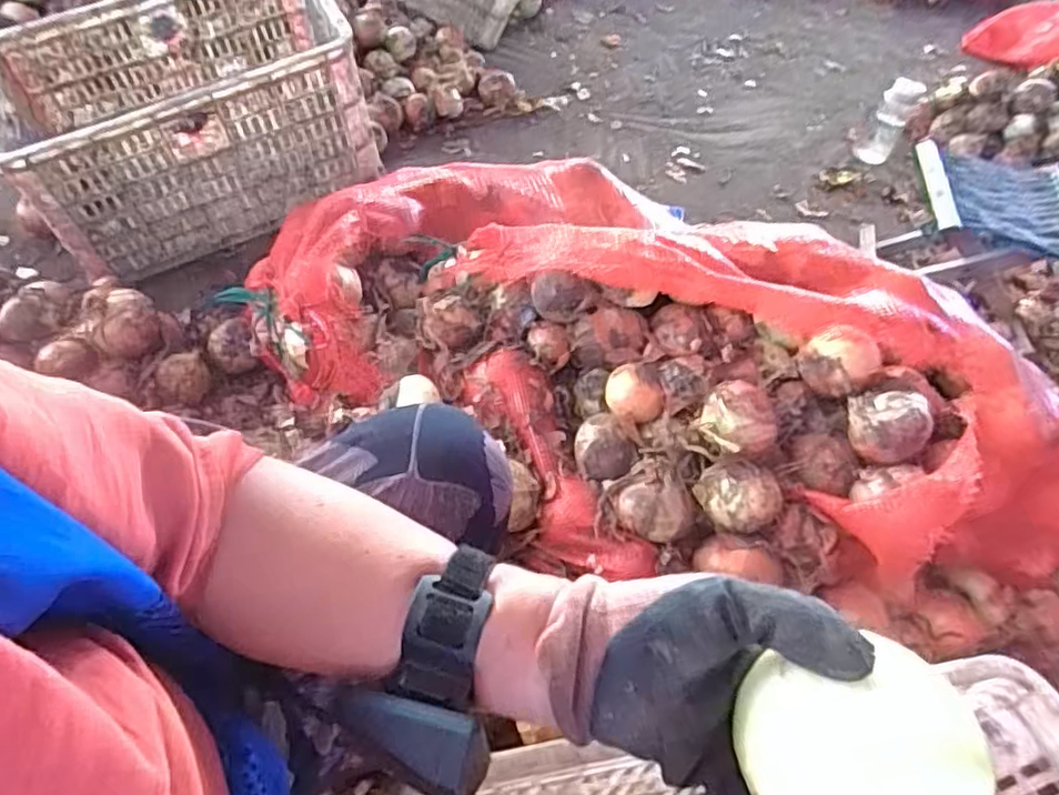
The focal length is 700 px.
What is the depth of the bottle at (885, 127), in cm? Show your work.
Edges: (916, 80), (860, 163)
True size ≈ 23.2 cm
Apparent size = √((916 - 860)² + (163 - 80)²) = 100 px
Depth = focal length × true size / apparent size = 700 × 23.2 / 100 = 162.4 cm
